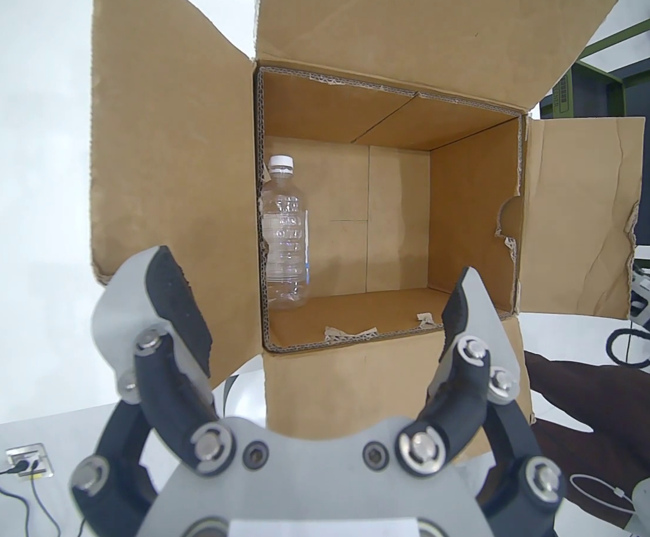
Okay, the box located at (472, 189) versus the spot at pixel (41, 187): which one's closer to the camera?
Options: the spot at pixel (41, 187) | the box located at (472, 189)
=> the spot at pixel (41, 187)
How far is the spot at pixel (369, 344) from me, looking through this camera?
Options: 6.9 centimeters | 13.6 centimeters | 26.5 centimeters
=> 26.5 centimeters
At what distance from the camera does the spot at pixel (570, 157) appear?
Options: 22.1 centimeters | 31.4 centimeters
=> 31.4 centimeters
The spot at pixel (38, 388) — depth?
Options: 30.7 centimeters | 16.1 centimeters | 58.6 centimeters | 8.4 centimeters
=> 30.7 centimeters
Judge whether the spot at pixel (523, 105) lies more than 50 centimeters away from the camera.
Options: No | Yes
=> No
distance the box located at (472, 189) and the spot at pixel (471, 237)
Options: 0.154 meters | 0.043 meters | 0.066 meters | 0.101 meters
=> 0.066 meters
